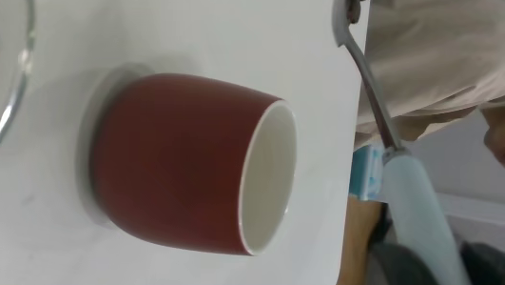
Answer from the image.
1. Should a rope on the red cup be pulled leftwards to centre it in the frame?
no
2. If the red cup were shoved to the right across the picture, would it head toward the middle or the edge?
the middle
